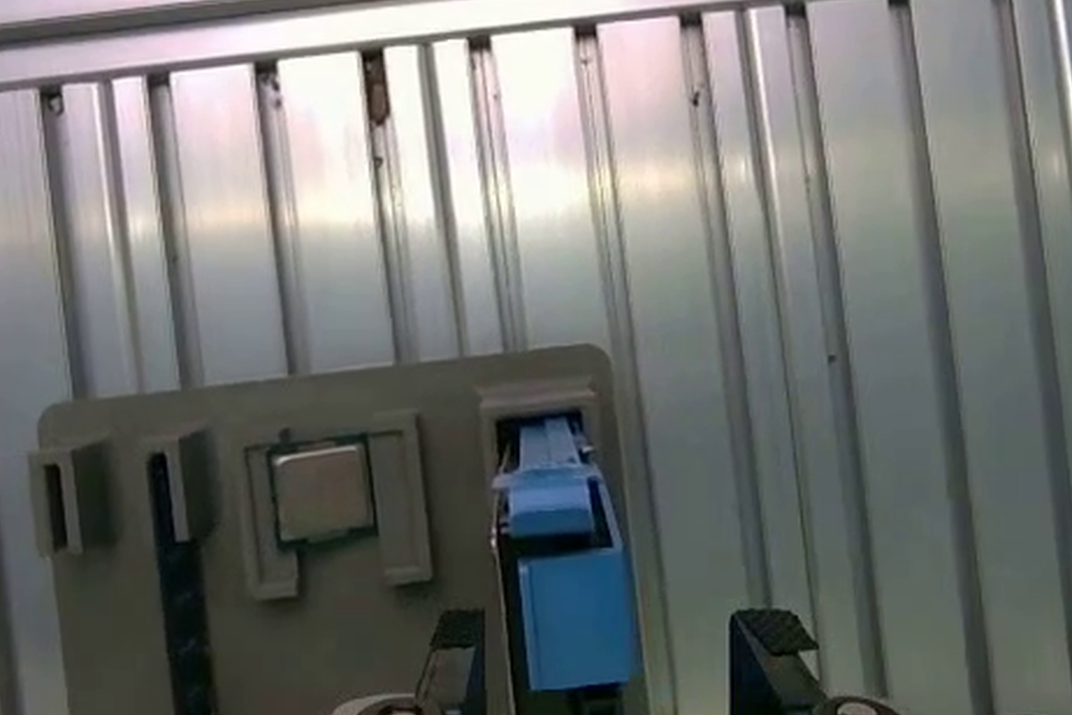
> If a spotlight crossed the photo starting at the left edge, would it light the square silver processor chip at <323, 493> after or before lighting the centre?
Before
> Was the camera aimed too far right to have the square silver processor chip at <323, 493> centred?
Yes
